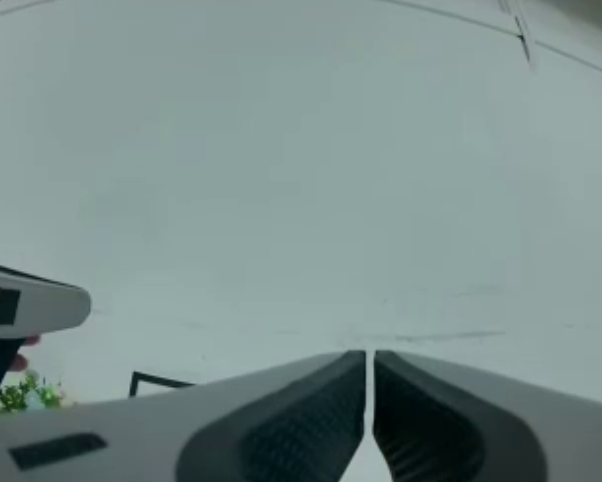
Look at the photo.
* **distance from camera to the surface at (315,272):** 67 cm.
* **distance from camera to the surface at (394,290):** 66 cm.
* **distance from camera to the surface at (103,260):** 70 cm.
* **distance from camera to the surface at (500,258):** 66 cm.
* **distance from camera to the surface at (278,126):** 74 cm.
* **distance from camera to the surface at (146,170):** 73 cm.
